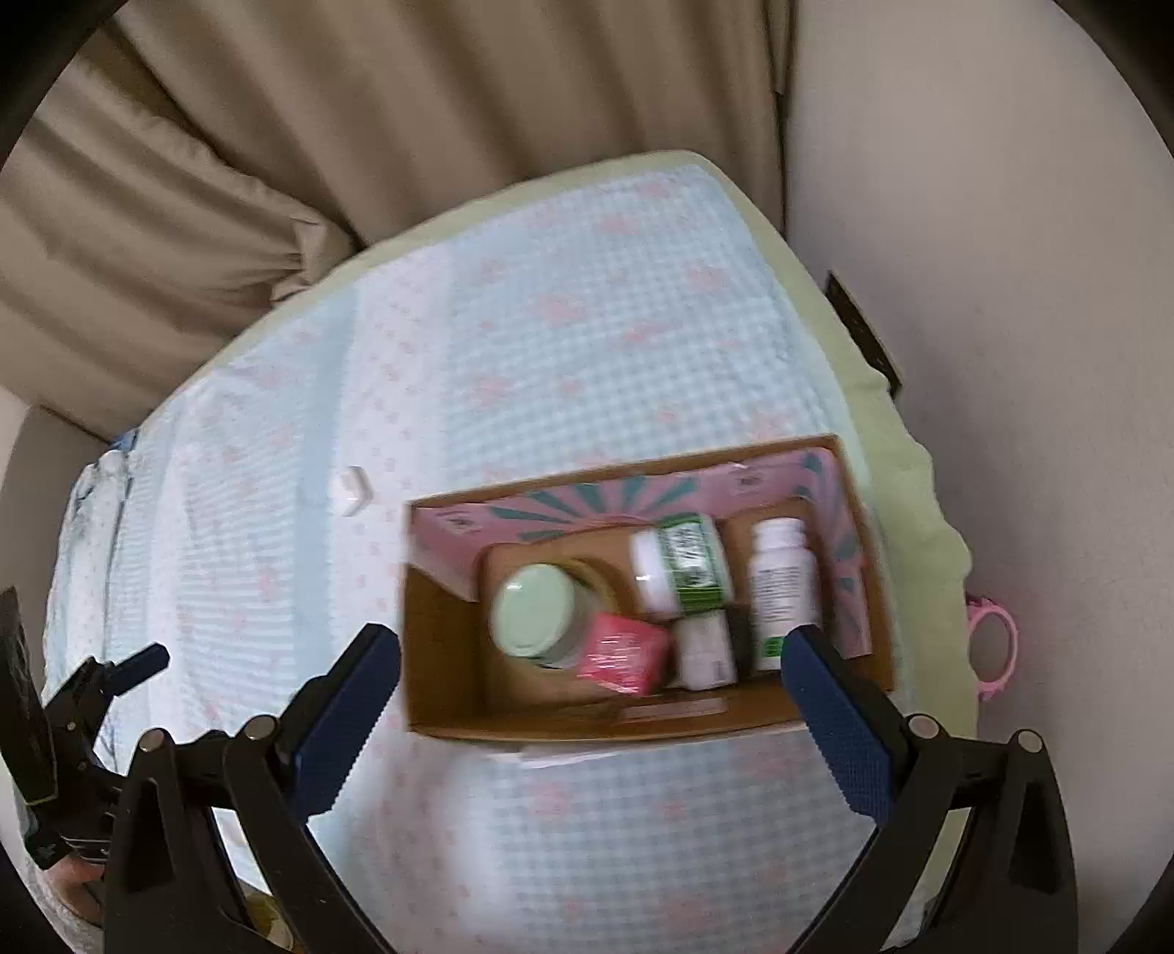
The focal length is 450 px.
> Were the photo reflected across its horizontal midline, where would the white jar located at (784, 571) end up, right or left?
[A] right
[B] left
A
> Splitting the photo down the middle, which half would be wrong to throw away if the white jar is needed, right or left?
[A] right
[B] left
A
